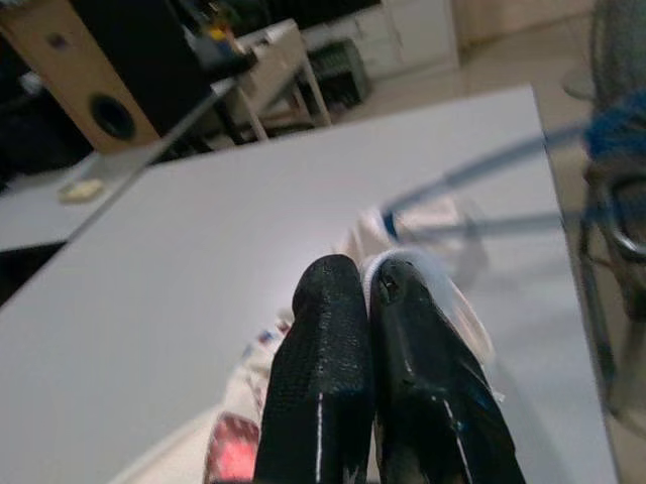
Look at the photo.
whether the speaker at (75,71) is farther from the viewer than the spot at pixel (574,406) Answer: yes
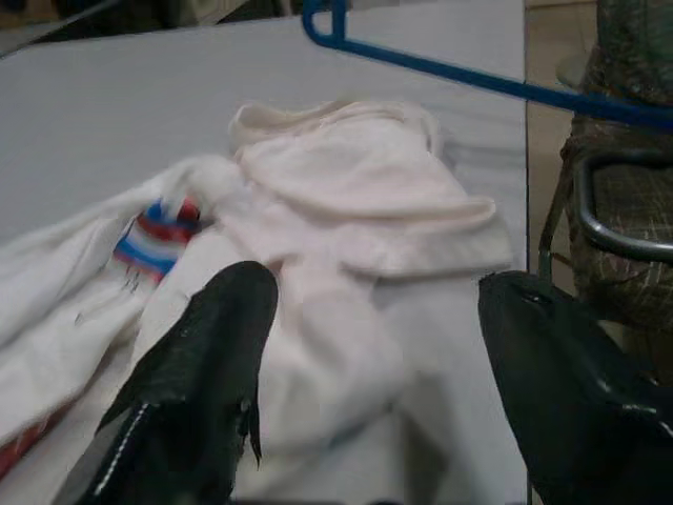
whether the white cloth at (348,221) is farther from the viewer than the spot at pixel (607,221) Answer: no
